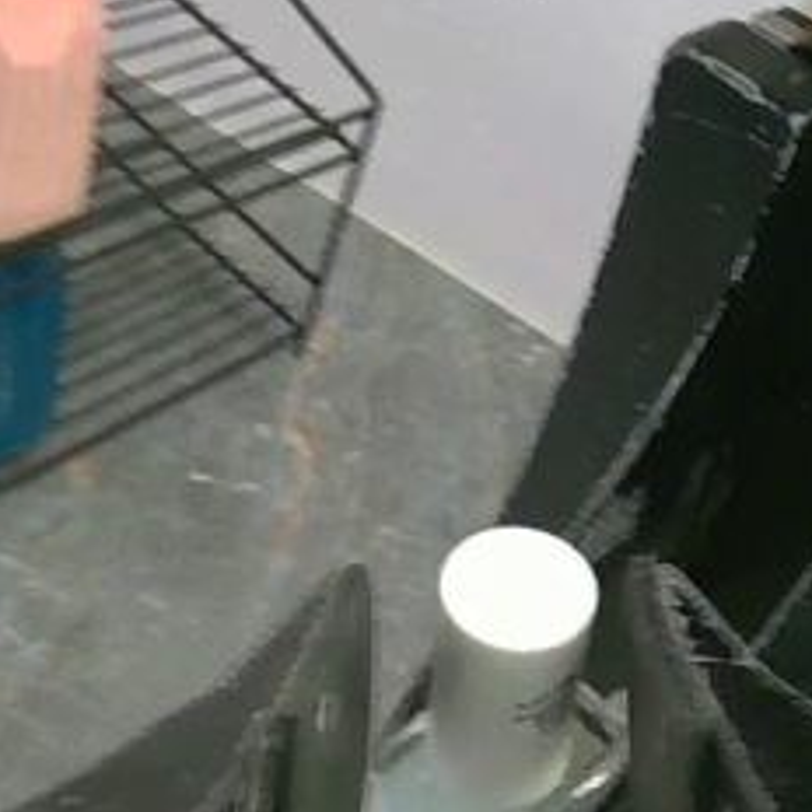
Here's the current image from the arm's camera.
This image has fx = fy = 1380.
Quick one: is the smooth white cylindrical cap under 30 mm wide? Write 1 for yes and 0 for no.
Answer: 1
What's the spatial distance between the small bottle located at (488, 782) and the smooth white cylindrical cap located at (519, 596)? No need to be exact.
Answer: Approximately 25 mm
